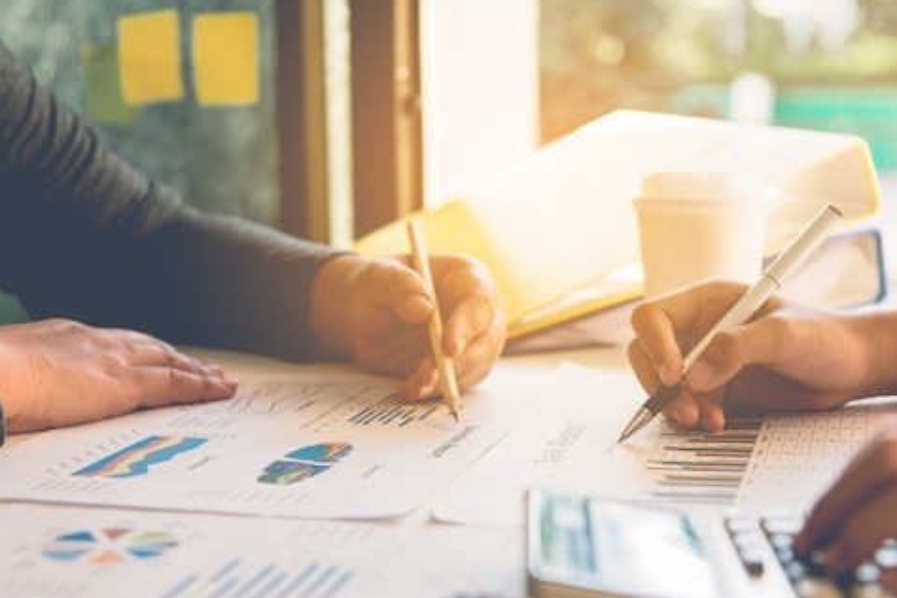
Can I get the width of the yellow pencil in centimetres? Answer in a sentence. A grasp on the yellow pencil requires a jaw opening of about 0.7 centimetres.
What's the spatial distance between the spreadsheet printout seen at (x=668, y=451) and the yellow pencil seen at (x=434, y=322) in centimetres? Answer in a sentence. As the crow flies, the spreadsheet printout seen at (x=668, y=451) to the yellow pencil seen at (x=434, y=322) is 18.8 centimetres.
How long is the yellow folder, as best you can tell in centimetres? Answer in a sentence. Taking its longest dimension, the yellow folder measures about 34.2 centimetres.
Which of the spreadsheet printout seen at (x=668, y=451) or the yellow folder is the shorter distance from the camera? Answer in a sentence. Between the spreadsheet printout seen at (x=668, y=451) and the yellow folder, the one that comes first in depth is the spreadsheet printout.
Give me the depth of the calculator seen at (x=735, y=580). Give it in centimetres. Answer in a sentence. The depth of the calculator seen at (x=735, y=580) is 74.0 centimetres.
